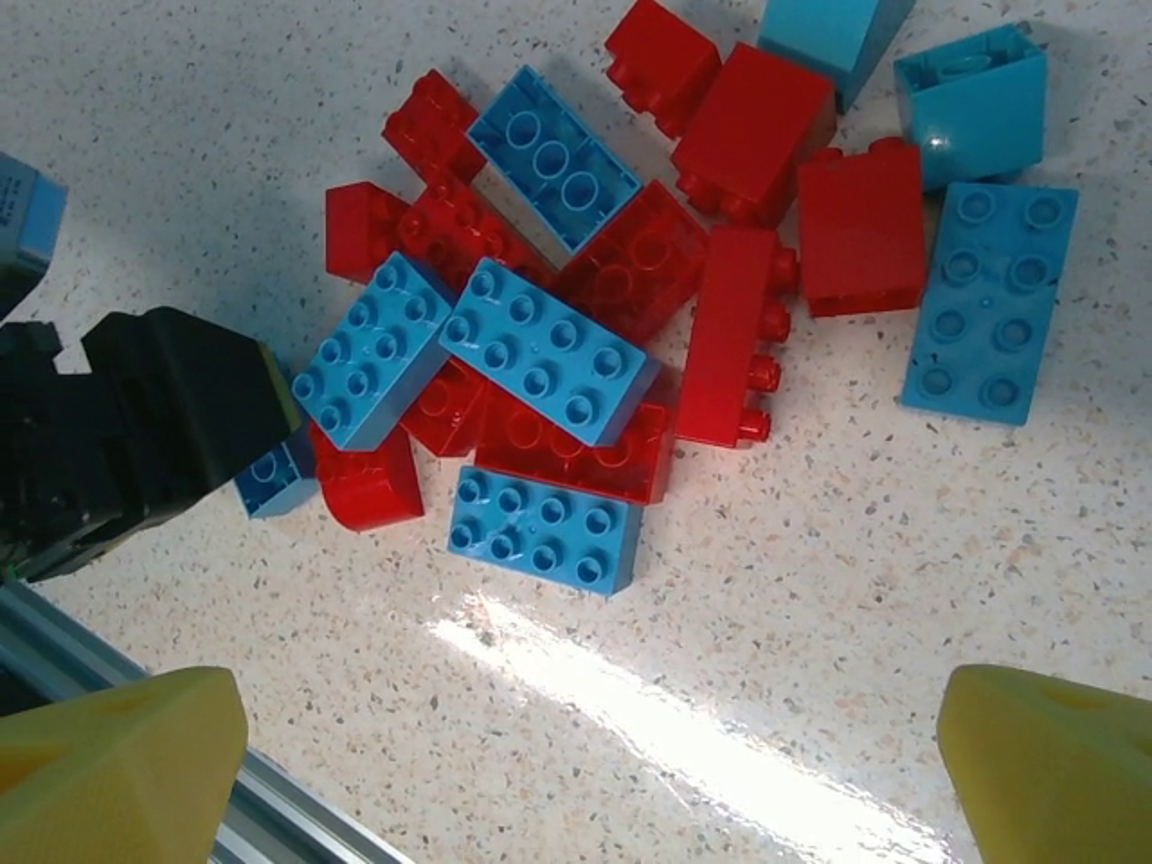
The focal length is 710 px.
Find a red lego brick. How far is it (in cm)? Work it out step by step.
Position in the image: (765, 116)
Edges: (701, 107), (798, 165)
Apparent span = √((798 - 701)² + (165 - 107)²) = 113 px
Actual span ≈ 3.3 cm
Depth = focal length × actual span / apparent span = 710 × 3.3 / 113 = 20.7 cm
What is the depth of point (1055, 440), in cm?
19.9
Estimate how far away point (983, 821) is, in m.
0.084
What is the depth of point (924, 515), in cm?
21.1
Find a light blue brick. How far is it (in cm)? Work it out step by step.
Position in the image: (1001, 243)
Edges: (963, 416), (1015, 188)
Apparent span = √((1015 - 963)² + (416 - 188)²) = 234 px
Actual span ≈ 6.3 cm
Depth = focal length × actual span / apparent span = 710 × 6.3 / 234 = 19.1 cm
